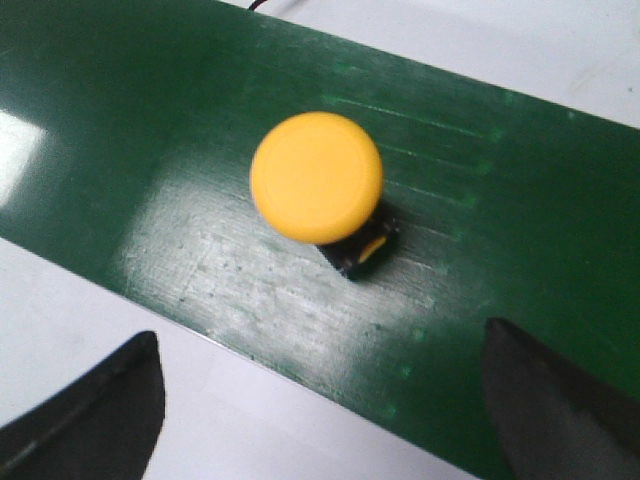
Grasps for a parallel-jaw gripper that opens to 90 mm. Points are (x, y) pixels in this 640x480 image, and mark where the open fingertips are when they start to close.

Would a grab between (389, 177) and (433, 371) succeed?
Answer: No

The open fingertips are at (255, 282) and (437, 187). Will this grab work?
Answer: Yes

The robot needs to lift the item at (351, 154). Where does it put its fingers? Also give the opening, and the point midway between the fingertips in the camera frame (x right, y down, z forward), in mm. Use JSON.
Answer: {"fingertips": [[248, 242], [409, 159]], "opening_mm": 61, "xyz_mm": [4, -9, 166]}

